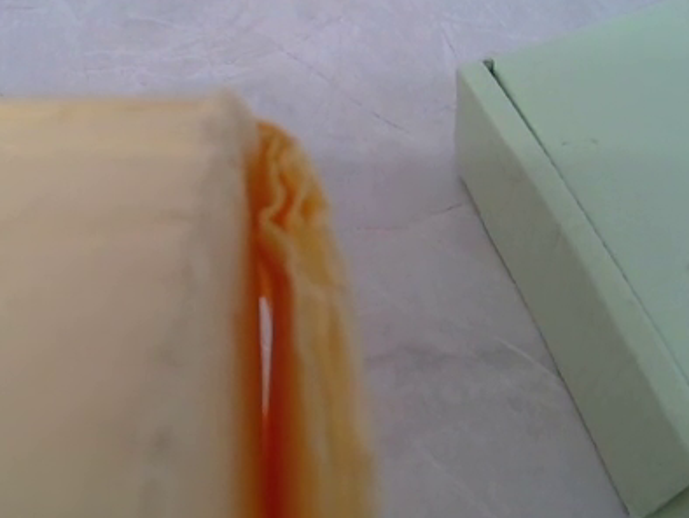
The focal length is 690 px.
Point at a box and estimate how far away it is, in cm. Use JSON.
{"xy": [633, 151], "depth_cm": 13.7}
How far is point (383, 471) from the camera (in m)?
0.158
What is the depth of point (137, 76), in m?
0.245
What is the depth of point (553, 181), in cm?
13.8
